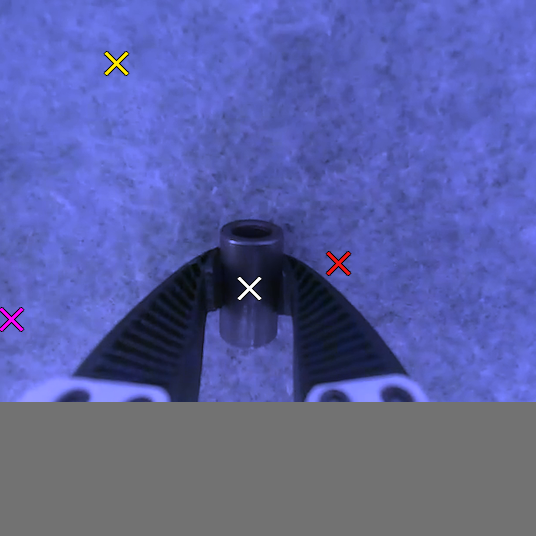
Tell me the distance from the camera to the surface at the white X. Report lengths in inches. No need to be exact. 4 in.
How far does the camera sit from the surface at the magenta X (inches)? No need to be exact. 5 in.
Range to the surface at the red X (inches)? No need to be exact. 5 in.
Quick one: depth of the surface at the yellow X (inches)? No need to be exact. 5 in.
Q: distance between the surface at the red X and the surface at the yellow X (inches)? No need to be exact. 4 in.
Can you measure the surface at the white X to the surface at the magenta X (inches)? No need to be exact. 4 in.
